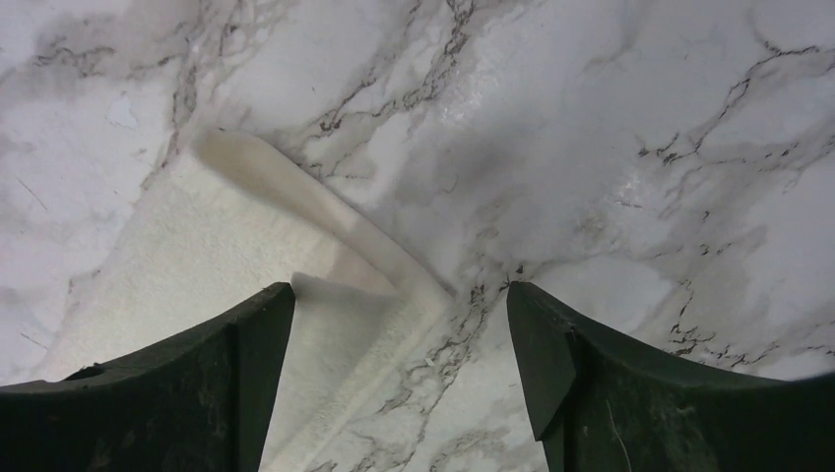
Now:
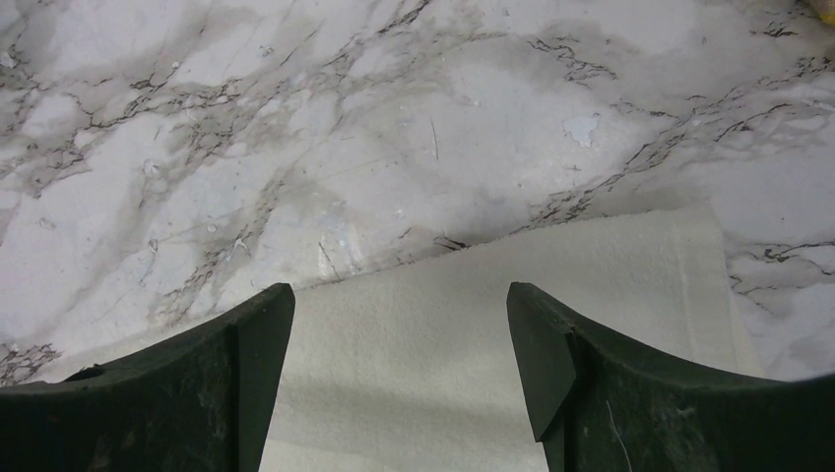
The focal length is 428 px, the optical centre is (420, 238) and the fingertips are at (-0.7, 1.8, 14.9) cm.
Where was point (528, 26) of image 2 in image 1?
[23, 49]
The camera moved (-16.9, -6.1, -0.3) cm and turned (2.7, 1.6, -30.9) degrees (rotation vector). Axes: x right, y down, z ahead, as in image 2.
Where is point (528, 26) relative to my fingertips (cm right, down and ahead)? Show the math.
Same point in image 1: (23, 49)
Lens distortion: small
Without the rotation = (23, 49) rotated by (-2.7, -1.6, 30.9) degrees = (162, -109)
Shift in x = 162 - 528 = -366 px
Pixels from centre = 162 - 420 = -258 px
Depth = (focal length · move right - pixels from centre · move ahead) / shift = (428 · (-16.9) - (-258) · (-0.3)) / (-366) = (-7233.2 - 77.4) / (-366) = -7310.6 / (-366) = 20.0 cm
Right of the camera ≈ 5.1 cm
Down from the camera ≈ -10.1 cm
Offset = (right, down, depth) - fingertips = (5.1, -10.1, 20.0) - (-0.7, 1.8, 14.9) = (5.8, -11.9, 5.1) cm
Between the fingers? no
